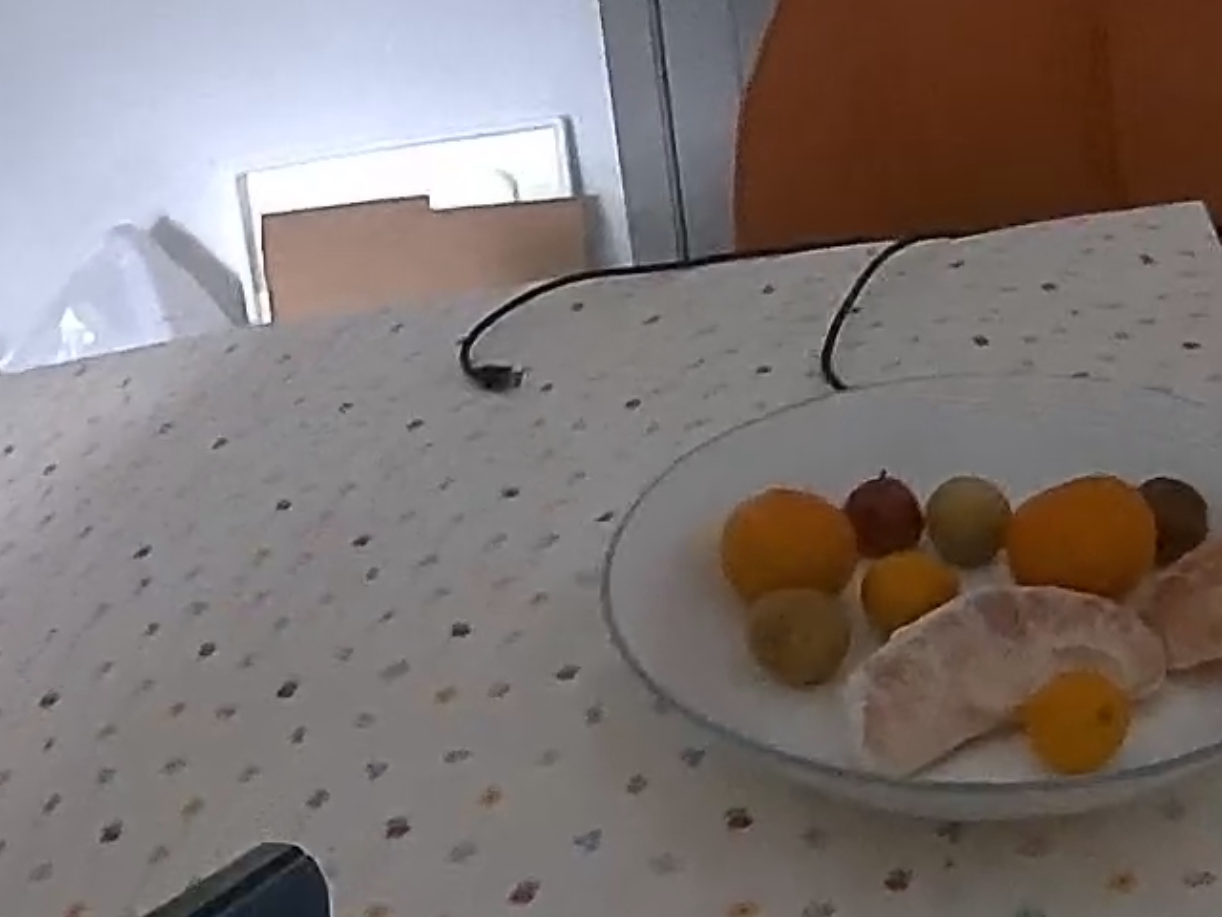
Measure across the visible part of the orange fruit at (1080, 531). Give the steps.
Physical size ≈ 4.2 cm
Opposite edges: (1011, 519), (1157, 546)
Size in pixels = sqrt((1157 - 1011)^2 + (546 - 519)^2) = 148 px
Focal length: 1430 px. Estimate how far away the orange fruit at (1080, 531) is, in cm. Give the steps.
Distance = focal length * physical size / size in pixels = 1430 * 4.2 / 148 = 40.6 cm
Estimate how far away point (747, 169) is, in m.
0.803
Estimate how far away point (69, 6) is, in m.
1.702
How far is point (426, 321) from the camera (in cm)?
66.8
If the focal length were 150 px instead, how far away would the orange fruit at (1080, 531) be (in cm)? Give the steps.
Distance = focal length * physical size / size in pixels = 150 * 4.2 / 148 = 4.3 cm
